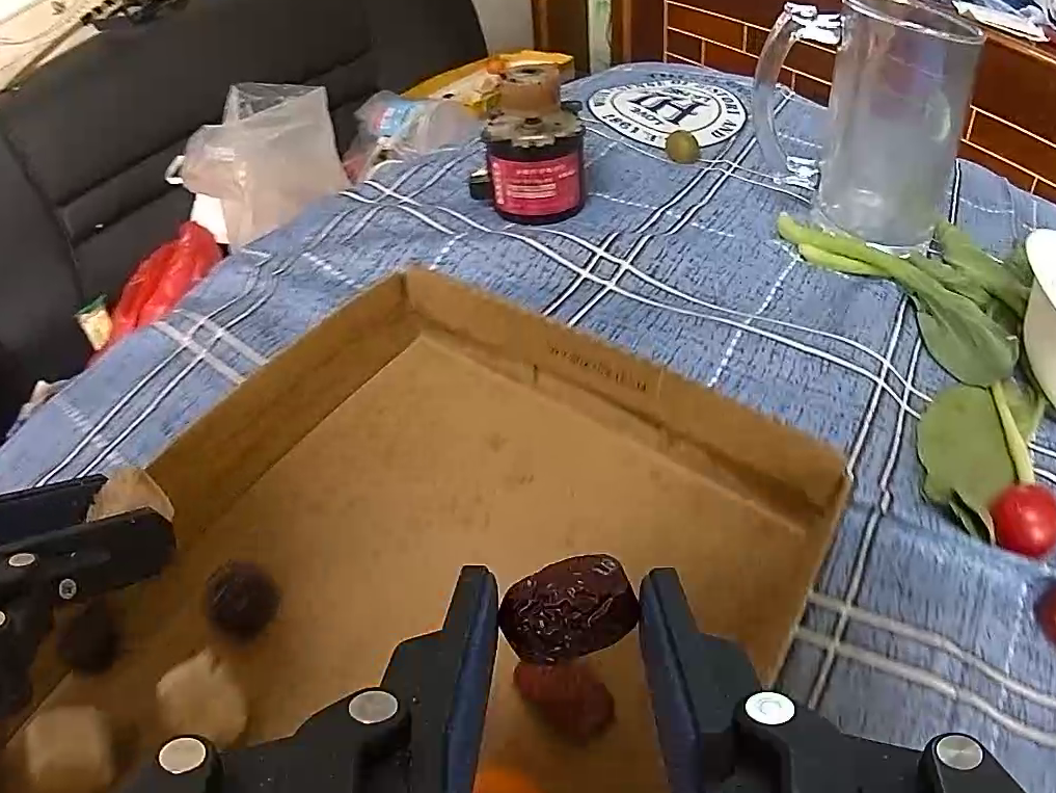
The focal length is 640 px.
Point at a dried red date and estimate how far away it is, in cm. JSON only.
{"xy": [579, 604], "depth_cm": 11.5}
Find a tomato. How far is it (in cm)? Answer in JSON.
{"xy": [1029, 520], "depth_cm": 19.1}
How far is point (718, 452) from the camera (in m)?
0.227
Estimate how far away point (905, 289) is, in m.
0.303
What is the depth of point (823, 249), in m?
0.325
